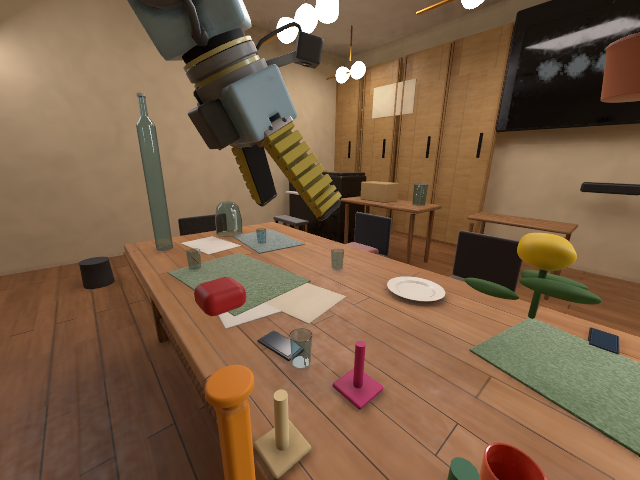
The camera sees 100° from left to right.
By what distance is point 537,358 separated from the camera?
2.720 ft

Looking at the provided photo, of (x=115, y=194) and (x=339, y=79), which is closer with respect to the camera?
(x=115, y=194)

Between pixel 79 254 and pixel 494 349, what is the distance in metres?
4.742

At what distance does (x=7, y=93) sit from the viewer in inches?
116.43

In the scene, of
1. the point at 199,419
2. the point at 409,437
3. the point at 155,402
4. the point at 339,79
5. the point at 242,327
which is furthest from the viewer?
the point at 339,79

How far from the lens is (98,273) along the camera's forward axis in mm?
2924

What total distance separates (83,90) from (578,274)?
6.708 metres

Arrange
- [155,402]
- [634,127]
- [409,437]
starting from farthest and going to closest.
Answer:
[634,127] → [155,402] → [409,437]

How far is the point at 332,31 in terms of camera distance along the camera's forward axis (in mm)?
4692

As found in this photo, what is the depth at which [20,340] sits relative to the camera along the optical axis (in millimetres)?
2089

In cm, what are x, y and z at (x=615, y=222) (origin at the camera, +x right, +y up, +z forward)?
(364.3, 21.6, 331.7)

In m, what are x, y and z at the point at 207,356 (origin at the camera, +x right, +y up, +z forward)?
(-0.347, -0.359, 0.830)

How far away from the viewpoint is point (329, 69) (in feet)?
18.707

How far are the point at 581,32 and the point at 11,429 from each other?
5899 millimetres

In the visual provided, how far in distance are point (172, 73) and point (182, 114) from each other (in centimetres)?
54.3

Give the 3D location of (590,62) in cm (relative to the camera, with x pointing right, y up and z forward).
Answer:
(305.6, 200.5, 303.9)

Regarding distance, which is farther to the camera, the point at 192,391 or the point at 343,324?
the point at 192,391

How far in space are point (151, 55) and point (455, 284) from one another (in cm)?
470.9

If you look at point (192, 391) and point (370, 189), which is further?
point (370, 189)

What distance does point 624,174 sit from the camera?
3.195 m

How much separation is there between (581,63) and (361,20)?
303.3 centimetres

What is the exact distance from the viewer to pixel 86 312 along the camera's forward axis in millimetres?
2482

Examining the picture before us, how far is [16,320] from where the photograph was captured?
2.345m
